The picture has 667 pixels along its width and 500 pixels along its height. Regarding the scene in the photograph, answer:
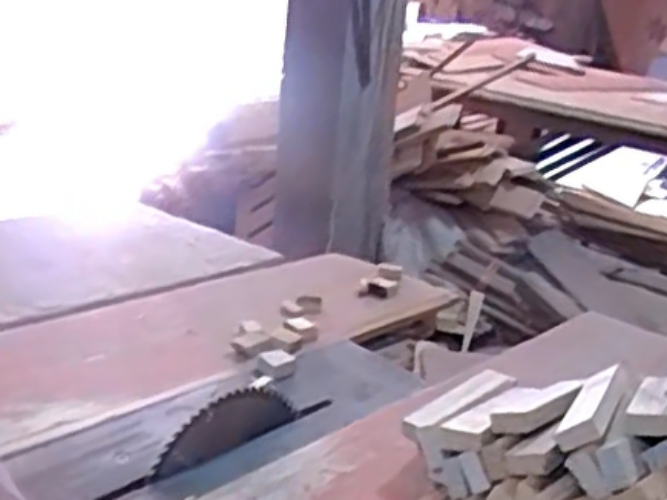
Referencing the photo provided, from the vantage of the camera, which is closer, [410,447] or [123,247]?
[410,447]

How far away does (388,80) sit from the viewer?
2885mm

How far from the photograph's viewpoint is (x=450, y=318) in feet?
8.732

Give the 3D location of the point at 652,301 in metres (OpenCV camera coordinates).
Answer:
(1.007, 0.164, 2.811)

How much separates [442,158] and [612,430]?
6.895 feet

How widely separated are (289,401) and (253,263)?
1.544ft

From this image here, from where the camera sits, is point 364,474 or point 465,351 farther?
point 465,351

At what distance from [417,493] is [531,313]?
2.101 meters

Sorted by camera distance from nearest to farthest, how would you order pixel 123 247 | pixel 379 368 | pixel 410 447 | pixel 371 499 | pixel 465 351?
pixel 371 499 < pixel 410 447 < pixel 379 368 < pixel 123 247 < pixel 465 351

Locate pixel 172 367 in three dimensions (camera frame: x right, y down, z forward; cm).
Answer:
(-18.9, 13.8, 102.7)

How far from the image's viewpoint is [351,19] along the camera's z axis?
280.6 cm

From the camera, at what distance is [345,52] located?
280.8 centimetres

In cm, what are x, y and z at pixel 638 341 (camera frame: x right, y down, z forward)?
(42.9, 12.9, 124.7)

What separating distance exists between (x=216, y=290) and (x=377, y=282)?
0.781 ft

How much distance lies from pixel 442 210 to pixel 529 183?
294mm

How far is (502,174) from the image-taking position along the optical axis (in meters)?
2.859

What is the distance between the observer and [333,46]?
283.1 cm

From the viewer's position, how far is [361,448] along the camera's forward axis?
0.882m

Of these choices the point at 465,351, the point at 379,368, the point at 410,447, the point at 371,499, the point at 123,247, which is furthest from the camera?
the point at 465,351

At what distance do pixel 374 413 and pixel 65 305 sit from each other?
0.466 metres

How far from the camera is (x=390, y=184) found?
2.803 metres

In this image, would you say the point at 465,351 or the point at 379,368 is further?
the point at 465,351

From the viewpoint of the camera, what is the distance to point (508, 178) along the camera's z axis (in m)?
2.848
